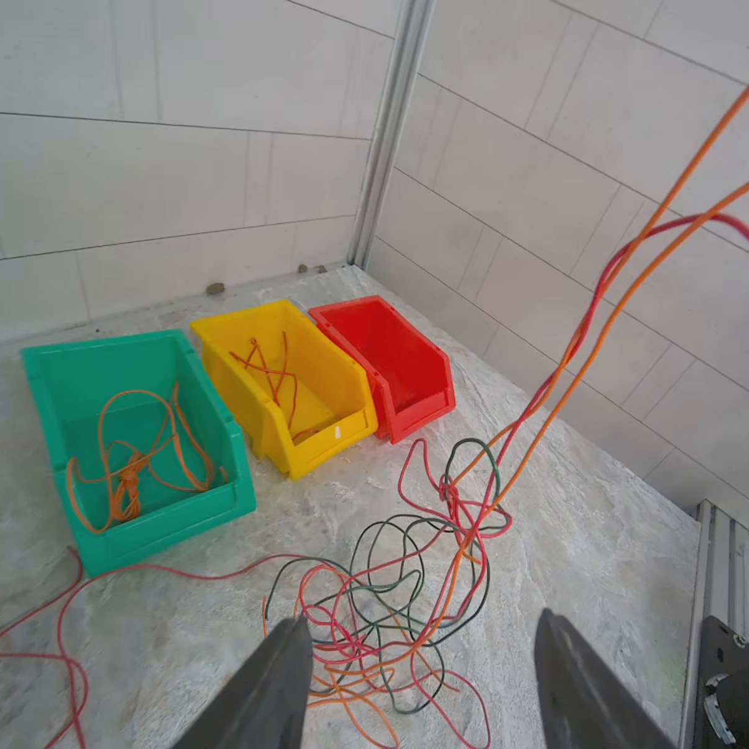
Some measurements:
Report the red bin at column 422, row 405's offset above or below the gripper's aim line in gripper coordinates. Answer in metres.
0.152 meters down
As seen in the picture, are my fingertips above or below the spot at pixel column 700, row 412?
Below
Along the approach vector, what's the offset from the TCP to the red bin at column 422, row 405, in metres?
0.380 meters
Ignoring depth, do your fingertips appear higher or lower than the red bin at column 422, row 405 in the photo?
Lower
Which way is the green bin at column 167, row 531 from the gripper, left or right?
Left
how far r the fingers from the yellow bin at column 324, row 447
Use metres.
0.337 meters
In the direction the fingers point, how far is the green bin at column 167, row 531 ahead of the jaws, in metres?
0.178 meters
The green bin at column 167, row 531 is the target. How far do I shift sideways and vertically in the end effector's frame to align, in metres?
0.197 meters left / 0.144 meters down
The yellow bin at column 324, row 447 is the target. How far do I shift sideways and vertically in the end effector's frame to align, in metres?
0.101 meters left / 0.145 meters down
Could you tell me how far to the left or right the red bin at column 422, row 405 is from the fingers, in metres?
0.006 meters left
